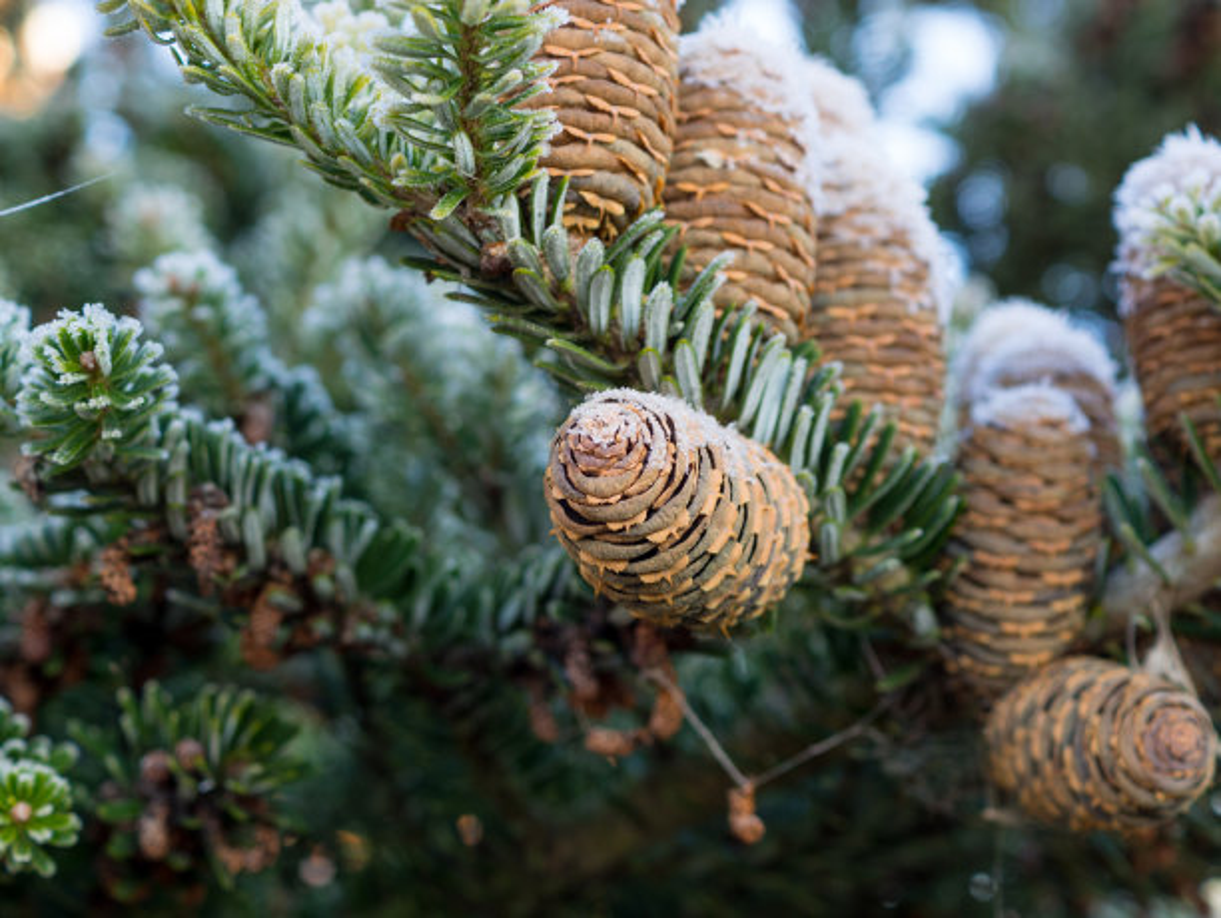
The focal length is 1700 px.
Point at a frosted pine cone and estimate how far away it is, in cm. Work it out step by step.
Pixel: (876, 270)
Opposite edges: (828, 66), (920, 450)
Size in pixels = √((920 - 828)² + (450 - 66)²) = 395 px
Actual size ≈ 7.5 cm
Depth = focal length × actual size / size in pixels = 1700 × 7.5 / 395 = 32.3 cm
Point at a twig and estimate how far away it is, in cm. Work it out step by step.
Pixel: (822, 745)
Opposite edges: (755, 785), (892, 699)
Size in pixels = √((892 - 755)² + (785 - 699)²) = 162 px
Actual size ≈ 3.3 cm
Depth = focal length × actual size / size in pixels = 1700 × 3.3 / 162 = 34.6 cm
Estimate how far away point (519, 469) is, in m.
0.407
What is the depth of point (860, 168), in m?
0.328
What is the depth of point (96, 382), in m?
0.274
